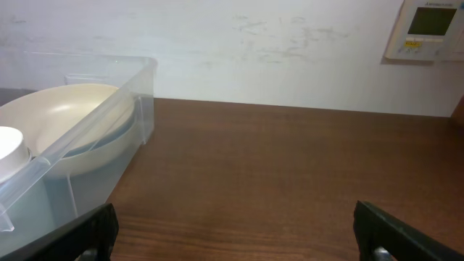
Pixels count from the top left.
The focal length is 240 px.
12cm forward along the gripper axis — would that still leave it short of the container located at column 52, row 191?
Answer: Nope
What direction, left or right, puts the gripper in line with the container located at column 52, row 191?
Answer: I'm going with left.
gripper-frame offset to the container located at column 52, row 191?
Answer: Go 15.6cm left, 6.3cm down and 9.0cm forward.
